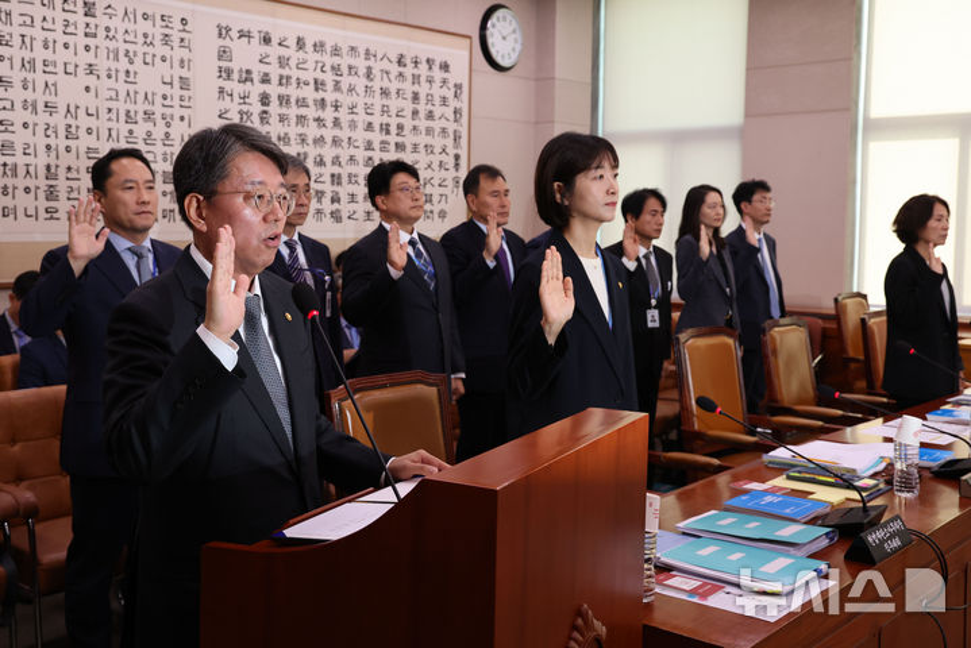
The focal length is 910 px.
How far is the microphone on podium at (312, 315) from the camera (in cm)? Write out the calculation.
Opposite edges: (302, 283), (397, 501)
Physical span parallel to the image plane ≈ 40.2 cm
Span in pixels = √((397 - 302)² + (501 - 283)²) = 238 px
Depth = focal length · physical span / span in pixels = 910 · 40.2 / 238 = 153.7 cm
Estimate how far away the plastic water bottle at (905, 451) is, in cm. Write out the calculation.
Opposite edges: (907, 415), (905, 497)
Physical span parallel to the image plane ≈ 19.9 cm
Span in pixels = √((907 - 905)² + (497 - 415)²) = 82 px
Depth = focal length · physical span / span in pixels = 910 · 19.9 / 82 = 220.8 cm
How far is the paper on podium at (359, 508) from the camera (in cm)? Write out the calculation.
Opposite edges: (279, 537), (420, 479)
Physical span parallel to the image plane ≈ 20.5 cm
Span in pixels = √((420 - 279)² + (537 - 479)²) = 152 px
Depth = focal length · physical span / span in pixels = 910 · 20.5 / 152 = 122.7 cm
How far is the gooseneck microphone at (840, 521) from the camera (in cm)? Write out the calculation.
Opposite edges: (703, 395), (865, 531)
Physical span parallel to the image plane ≈ 43.2 cm
Span in pixels = √((865 - 703)² + (531 - 395)²) = 212 px
Depth = focal length · physical span / span in pixels = 910 · 43.2 / 212 = 185.4 cm
